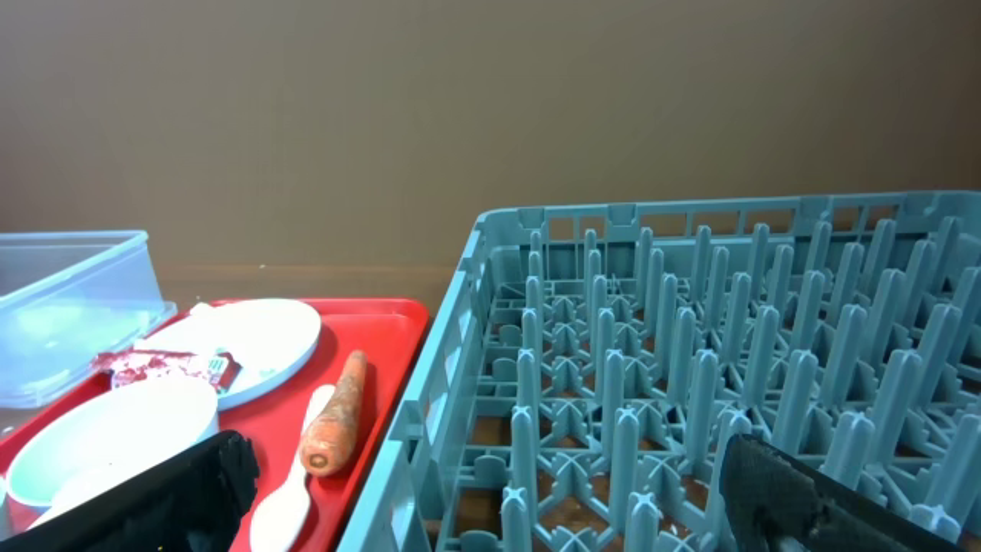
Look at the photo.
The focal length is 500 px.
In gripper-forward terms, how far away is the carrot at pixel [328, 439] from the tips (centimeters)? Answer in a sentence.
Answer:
In the pointing direction, the distance still to close between the jaws and the carrot at pixel [328, 439] is 18.1 centimeters.
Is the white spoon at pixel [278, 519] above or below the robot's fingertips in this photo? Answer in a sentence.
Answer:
In the photo, the white spoon at pixel [278, 519] is below the robot's fingertips.
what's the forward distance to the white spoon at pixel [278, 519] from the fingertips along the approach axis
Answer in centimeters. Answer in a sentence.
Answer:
Along where the gripper points, the separation between its tips and the white spoon at pixel [278, 519] is 14.2 centimeters.
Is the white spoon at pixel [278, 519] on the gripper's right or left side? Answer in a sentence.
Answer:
The lateral correction needed for the white spoon at pixel [278, 519] is to the left.
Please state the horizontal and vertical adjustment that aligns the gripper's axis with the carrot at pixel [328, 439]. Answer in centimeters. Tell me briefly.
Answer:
Go 10.5 centimeters left and 16.5 centimeters down.
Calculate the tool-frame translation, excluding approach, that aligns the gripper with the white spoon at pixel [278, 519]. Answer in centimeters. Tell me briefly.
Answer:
Move 12.9 centimeters left and 19.2 centimeters down.
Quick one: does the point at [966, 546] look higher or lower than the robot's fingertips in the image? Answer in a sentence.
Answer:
The point at [966, 546] is lower in the image.
